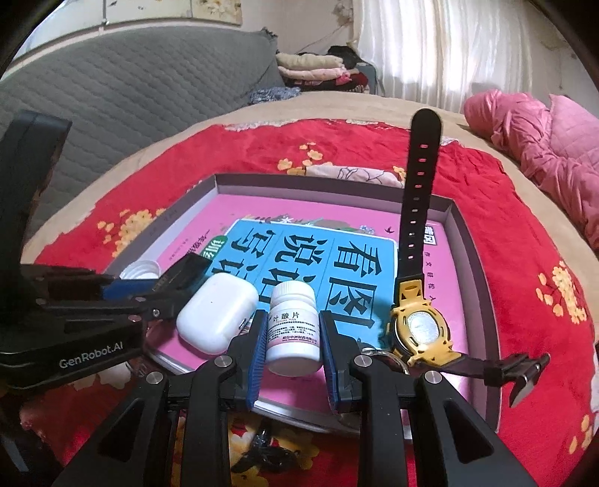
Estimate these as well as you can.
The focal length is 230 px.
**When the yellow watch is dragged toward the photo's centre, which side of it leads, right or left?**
left

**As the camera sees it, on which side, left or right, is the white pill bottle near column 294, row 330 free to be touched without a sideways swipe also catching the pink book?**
left

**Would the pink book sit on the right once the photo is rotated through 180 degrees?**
no

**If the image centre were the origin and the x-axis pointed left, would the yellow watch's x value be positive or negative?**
negative

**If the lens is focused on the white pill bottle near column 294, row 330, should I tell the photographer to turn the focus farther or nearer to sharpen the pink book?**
farther

